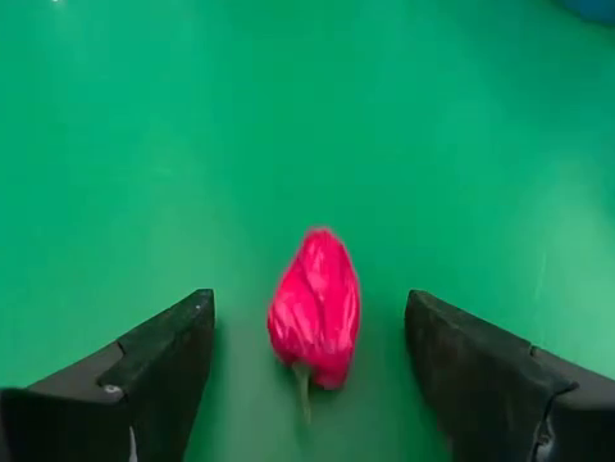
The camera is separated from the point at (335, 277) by 10.9 centimetres.
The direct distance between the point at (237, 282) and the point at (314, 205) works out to 4.0 centimetres.
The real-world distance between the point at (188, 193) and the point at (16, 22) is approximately 18.6 centimetres.
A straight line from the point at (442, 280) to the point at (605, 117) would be 11.7 centimetres long.
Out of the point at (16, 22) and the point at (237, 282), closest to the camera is the point at (237, 282).
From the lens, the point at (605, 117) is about 18.4 centimetres away.
